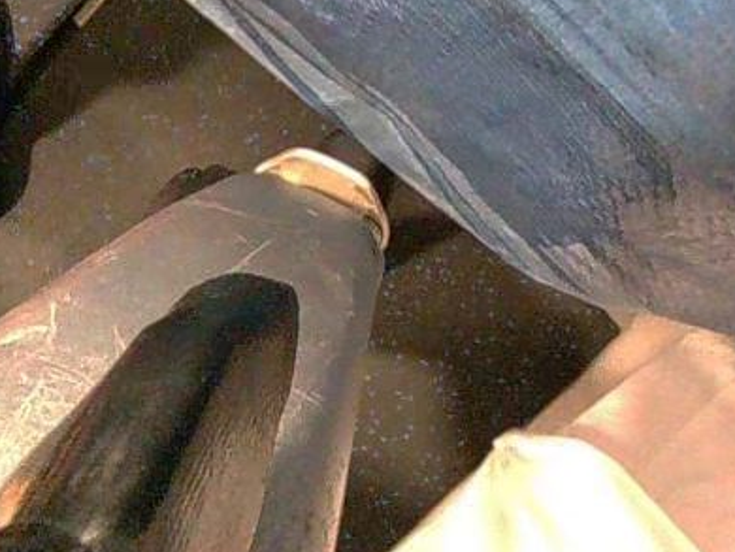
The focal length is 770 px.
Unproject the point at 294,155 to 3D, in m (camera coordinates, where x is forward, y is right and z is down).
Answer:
(0.293, -0.027, -0.046)

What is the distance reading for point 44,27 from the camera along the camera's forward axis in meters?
0.595

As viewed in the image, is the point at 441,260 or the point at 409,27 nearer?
the point at 409,27

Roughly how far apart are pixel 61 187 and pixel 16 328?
1.773ft

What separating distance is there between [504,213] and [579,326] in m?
0.446

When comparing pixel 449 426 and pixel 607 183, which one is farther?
pixel 449 426

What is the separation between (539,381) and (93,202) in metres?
0.394

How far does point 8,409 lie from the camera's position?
4.38 inches

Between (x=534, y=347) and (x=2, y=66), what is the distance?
47.4 cm

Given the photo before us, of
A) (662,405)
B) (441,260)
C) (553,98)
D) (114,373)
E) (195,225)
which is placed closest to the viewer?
(114,373)

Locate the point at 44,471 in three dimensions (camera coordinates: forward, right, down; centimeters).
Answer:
(6.5, -2.6, 1.6)

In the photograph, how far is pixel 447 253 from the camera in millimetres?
620

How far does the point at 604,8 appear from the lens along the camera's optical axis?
8.9cm

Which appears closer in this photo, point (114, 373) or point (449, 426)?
point (114, 373)

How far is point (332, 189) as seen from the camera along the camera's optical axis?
28.5 centimetres

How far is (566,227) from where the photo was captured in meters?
0.174

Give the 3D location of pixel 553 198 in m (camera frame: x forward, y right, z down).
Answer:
(0.163, 0.041, -0.017)

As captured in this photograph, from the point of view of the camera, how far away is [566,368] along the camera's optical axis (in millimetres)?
642

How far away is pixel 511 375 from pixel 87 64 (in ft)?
1.381

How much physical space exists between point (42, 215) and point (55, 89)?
10.1 cm

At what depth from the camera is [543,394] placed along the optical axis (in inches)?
25.61

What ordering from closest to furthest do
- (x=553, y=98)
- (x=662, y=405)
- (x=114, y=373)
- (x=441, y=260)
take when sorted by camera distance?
(x=114, y=373) < (x=553, y=98) < (x=662, y=405) < (x=441, y=260)

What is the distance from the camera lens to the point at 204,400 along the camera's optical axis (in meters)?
0.071
